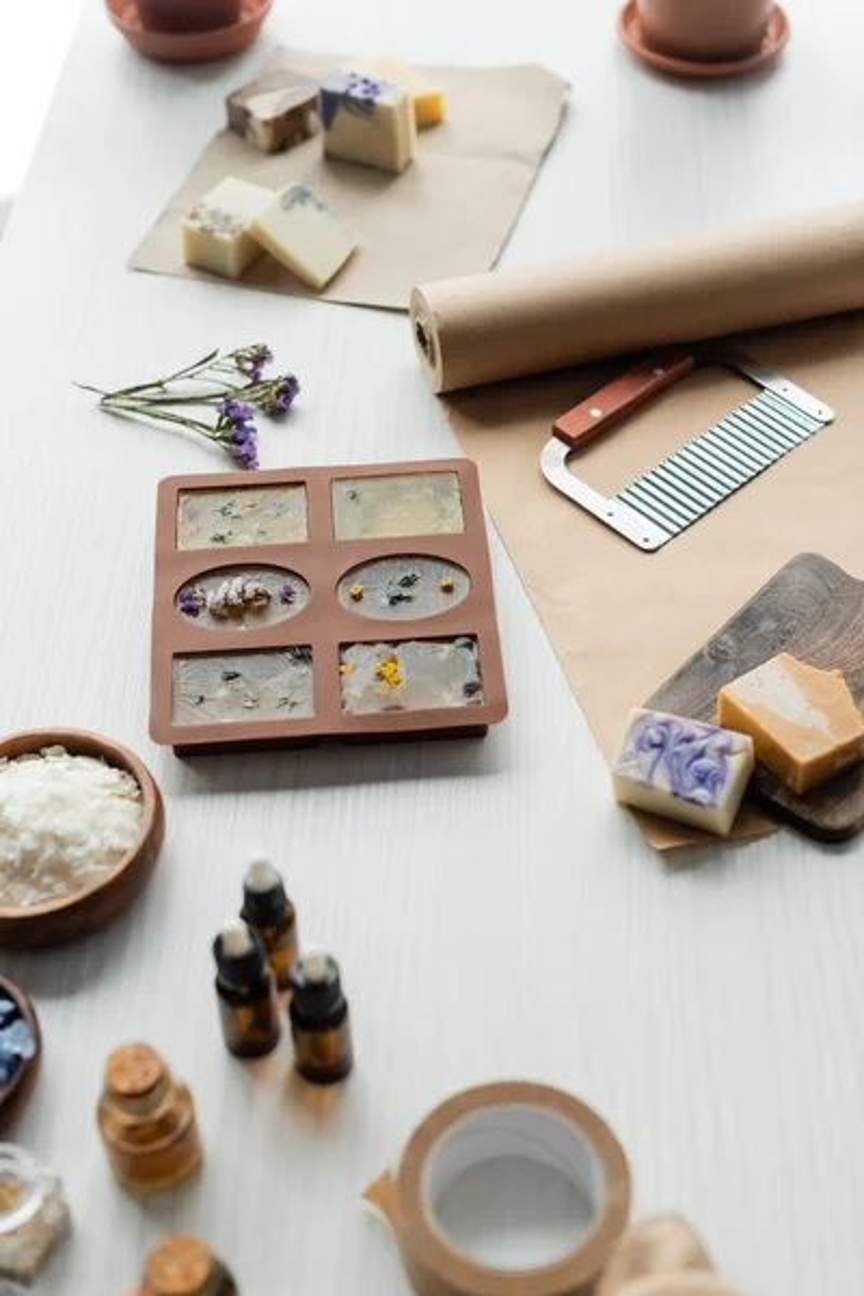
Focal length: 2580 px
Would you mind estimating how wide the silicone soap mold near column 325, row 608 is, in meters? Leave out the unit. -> 0.20
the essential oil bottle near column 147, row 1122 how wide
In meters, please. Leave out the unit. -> 0.05
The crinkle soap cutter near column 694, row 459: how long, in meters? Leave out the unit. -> 0.18
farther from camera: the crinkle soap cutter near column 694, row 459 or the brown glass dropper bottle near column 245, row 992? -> crinkle soap cutter
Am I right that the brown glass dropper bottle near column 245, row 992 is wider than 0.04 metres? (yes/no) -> no
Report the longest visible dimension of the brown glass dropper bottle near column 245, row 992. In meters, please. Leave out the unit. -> 0.07
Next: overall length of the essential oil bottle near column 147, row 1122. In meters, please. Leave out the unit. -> 0.07
